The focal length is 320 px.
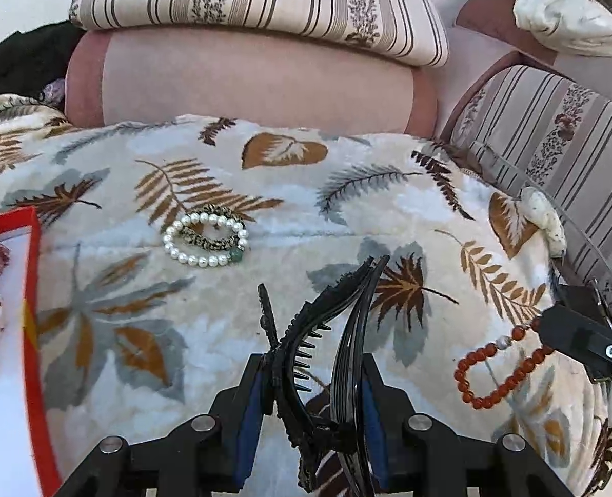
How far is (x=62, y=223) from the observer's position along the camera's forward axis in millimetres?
247

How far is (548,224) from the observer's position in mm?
381

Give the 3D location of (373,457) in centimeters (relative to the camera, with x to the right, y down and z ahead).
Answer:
(1.8, 5.7, 7.2)

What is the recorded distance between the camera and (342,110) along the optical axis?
23.04 inches

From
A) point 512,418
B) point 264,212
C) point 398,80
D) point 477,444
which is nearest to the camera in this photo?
point 477,444

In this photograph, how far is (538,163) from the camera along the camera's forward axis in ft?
1.556

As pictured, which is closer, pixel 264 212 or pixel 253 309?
pixel 253 309

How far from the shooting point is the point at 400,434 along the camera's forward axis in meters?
0.070

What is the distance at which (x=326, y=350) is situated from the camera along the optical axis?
222 mm

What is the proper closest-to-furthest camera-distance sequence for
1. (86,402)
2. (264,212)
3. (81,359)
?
(86,402), (81,359), (264,212)

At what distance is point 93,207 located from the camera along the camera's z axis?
273 millimetres

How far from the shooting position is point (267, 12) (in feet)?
1.355

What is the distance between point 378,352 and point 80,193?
1.139 feet

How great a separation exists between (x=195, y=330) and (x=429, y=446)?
18.6 centimetres

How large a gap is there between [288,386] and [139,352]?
5.49 inches

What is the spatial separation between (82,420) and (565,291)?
56.4 centimetres

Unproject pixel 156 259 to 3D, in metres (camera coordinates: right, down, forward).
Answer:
(-0.128, 0.007, 0.249)

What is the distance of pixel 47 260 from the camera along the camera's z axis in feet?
0.693

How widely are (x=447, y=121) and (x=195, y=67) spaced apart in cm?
56.9

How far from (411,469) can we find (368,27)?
0.620 metres

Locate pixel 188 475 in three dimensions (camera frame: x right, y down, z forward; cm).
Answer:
(-2.7, 4.9, 5.3)

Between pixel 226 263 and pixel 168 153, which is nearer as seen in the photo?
pixel 226 263

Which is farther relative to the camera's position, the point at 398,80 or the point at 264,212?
the point at 398,80
